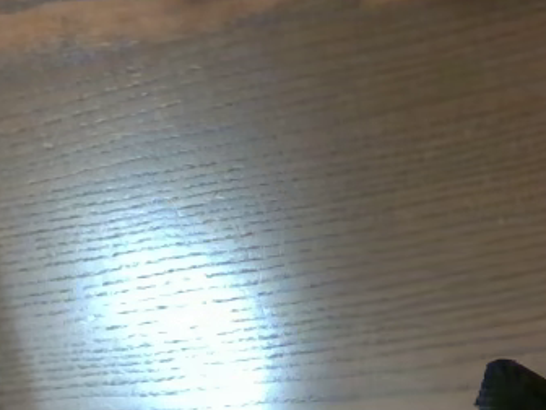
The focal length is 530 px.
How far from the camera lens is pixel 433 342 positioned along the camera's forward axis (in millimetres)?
228

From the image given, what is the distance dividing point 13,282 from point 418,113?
0.174 metres

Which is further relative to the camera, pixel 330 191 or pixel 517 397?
pixel 330 191

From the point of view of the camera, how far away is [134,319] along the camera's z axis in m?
0.219

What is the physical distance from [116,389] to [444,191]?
0.163 meters

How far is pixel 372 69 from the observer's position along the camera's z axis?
0.620ft

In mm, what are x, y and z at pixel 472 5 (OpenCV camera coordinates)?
(67, -67, 183)

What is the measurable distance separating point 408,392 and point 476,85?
13.2 centimetres

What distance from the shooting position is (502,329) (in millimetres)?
227

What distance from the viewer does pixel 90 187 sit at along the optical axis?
7.82 inches

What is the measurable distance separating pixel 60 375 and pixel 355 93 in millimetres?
172

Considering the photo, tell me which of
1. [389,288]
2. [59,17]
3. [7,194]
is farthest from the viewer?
[389,288]

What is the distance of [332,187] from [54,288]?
4.76 inches

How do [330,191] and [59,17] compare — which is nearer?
[59,17]

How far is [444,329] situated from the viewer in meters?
0.226

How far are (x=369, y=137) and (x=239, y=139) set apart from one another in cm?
4.8

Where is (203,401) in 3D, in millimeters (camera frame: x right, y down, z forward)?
(-31, 87, 234)

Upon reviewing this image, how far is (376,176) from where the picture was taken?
202 millimetres

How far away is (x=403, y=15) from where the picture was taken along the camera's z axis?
18.3cm

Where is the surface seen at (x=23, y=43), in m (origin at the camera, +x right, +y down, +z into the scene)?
(-0.089, -0.058, 0.180)

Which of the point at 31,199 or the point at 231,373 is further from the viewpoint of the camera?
the point at 231,373

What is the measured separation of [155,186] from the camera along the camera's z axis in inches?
7.87

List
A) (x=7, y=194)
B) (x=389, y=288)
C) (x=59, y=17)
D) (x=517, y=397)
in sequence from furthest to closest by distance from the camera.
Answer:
1. (x=389, y=288)
2. (x=7, y=194)
3. (x=59, y=17)
4. (x=517, y=397)
